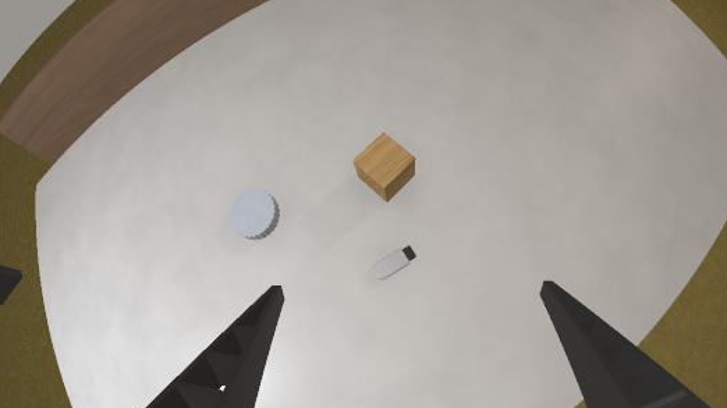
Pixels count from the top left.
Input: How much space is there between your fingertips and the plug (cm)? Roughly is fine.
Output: 20
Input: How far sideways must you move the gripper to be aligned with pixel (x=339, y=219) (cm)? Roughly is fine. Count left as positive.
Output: +6
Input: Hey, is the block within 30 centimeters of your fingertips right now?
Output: yes
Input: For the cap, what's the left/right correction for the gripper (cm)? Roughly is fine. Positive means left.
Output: +16
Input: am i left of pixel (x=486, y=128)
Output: yes
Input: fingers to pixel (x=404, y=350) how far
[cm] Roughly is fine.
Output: 21
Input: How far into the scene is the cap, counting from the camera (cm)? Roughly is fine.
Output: 34
